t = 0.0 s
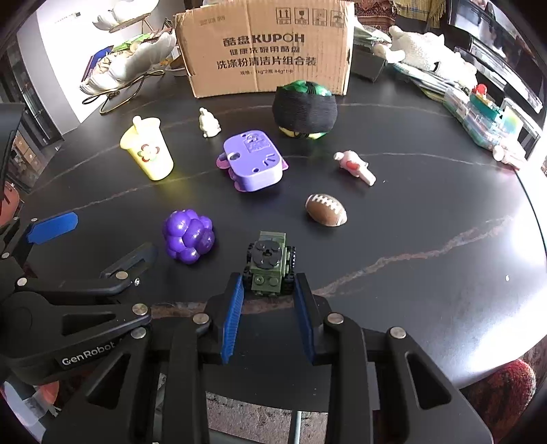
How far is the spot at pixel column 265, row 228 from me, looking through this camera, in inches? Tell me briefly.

Somewhere near 6.1 inches.

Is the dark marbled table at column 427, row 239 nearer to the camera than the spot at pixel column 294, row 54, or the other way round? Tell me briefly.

The dark marbled table at column 427, row 239 is in front.

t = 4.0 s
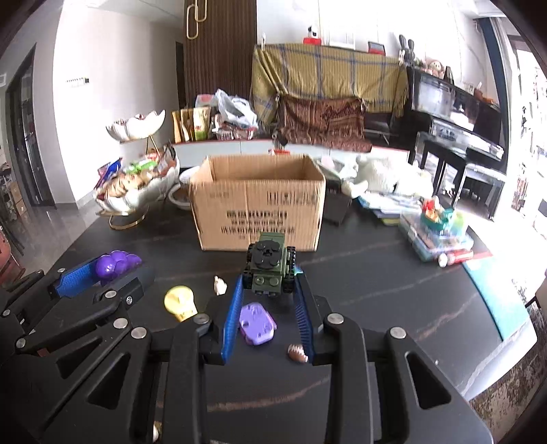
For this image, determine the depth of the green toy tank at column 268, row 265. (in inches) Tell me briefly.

It's roughly 4.3 inches from the lens.

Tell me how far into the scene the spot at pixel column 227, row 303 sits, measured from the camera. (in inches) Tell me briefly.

The depth is 3.5 inches.

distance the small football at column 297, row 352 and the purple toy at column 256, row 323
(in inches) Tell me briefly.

Somewhere around 2.7 inches.

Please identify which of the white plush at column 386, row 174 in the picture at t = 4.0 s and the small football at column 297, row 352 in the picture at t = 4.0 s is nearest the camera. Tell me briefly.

Going with the small football.

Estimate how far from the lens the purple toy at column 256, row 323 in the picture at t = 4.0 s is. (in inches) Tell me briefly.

Estimated at 10.1 inches.

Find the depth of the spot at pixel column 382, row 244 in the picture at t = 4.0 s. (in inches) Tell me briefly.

16.5 inches.

